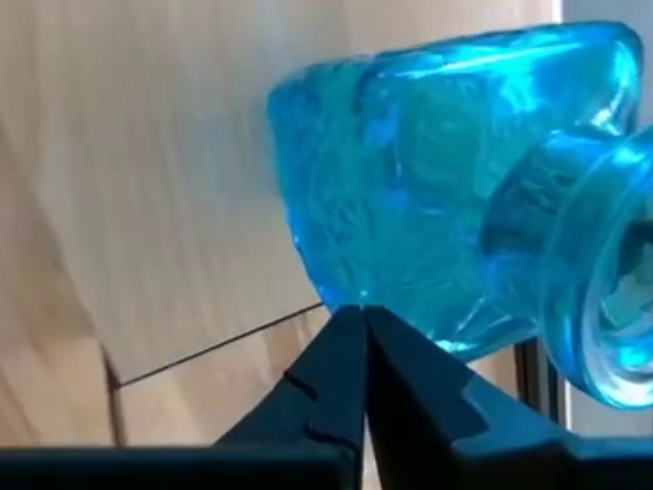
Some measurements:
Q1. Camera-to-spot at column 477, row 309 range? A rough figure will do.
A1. 5 inches.

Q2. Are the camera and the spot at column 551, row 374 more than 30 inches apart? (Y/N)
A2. N.

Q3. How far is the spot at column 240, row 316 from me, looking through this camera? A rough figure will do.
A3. 8 inches.

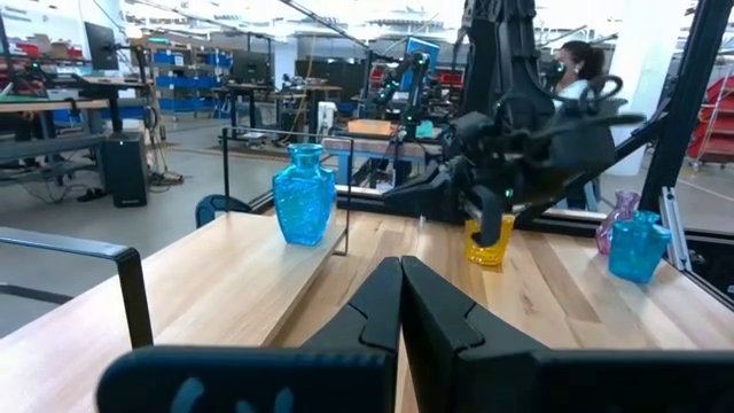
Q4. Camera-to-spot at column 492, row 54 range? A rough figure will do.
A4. 24 inches.

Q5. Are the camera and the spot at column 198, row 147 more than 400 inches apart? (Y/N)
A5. N.

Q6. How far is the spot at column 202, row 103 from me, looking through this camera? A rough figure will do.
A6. 195 inches.

